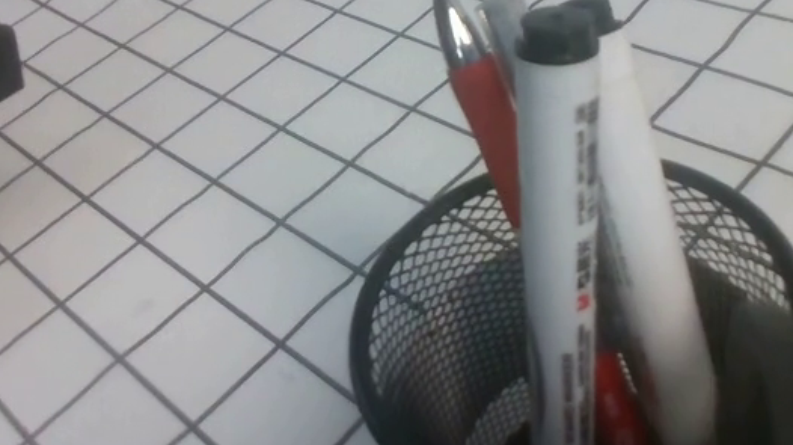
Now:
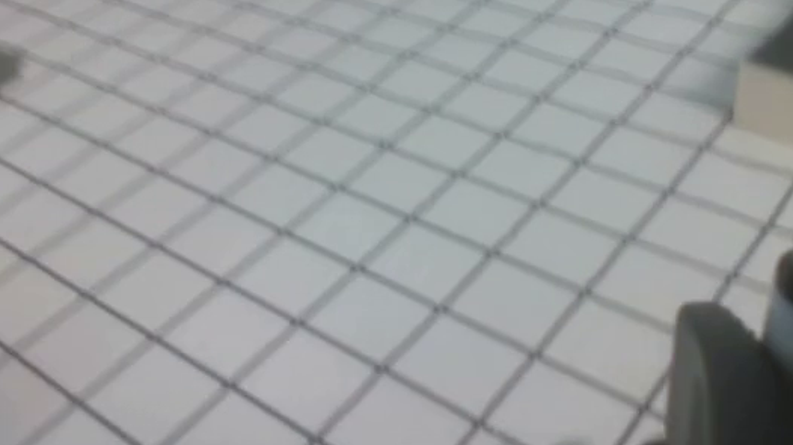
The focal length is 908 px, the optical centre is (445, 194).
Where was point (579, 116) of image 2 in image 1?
out of view
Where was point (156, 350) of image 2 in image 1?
[222, 105]
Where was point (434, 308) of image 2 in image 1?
hidden
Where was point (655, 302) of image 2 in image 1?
[674, 39]
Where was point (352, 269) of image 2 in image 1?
[395, 36]
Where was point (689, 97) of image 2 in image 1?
out of view
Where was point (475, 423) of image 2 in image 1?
hidden
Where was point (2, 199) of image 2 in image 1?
[103, 1]
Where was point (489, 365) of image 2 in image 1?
hidden
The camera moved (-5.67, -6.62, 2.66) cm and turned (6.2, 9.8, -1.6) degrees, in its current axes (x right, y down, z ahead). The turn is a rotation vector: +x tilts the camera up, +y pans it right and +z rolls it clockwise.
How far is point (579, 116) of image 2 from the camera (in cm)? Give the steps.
In image 1: out of view, so can't triangulate
Depth by eye ≈ 49.3 cm
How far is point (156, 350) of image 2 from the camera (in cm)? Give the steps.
In image 1: (222, 105)
Lens distortion: small
Corrected for the turn = (222, 105) rotated by (-6.2, -9.8, 1.6) degrees = (51, 193)
Shift in y = 193 - 350 = -157 px
Pixels from centre = 193 - 194 = -1 px
Depth = (focal length * move down - pixels from centre * move ahead) / shift = (908 * (-6.62) - (-1) * 2.66) / (-157) = (-6010.96 - (-2.66)) / (-157) = -6008.3 / (-157) = 38.3 cm
